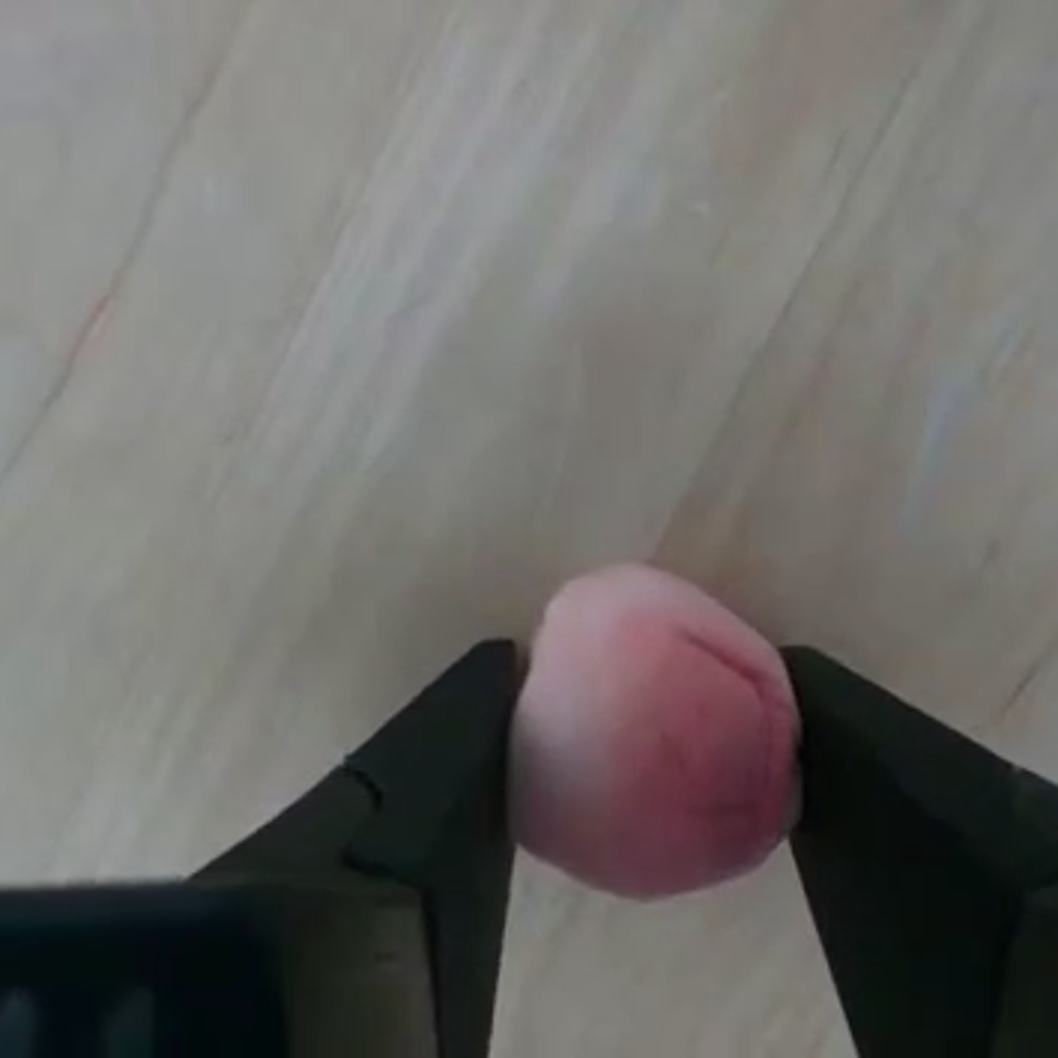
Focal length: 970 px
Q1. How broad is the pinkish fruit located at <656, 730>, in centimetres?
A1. 2.7 cm

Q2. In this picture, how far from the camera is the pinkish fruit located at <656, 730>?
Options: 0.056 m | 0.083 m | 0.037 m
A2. 0.083 m

